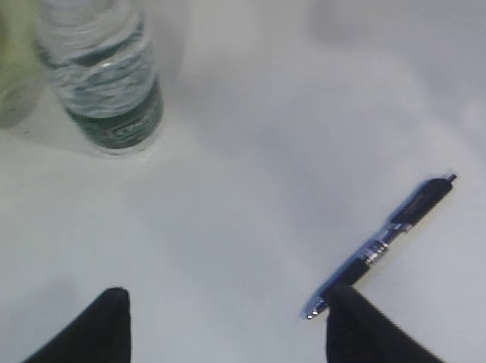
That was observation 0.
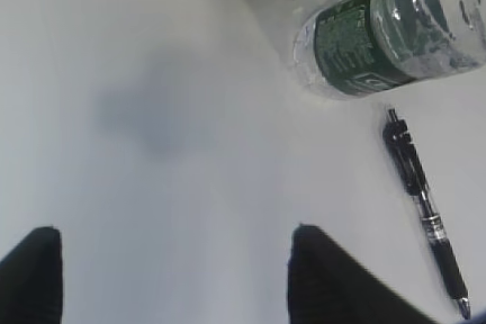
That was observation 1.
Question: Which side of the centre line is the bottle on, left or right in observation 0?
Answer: left

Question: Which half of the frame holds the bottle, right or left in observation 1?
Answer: right

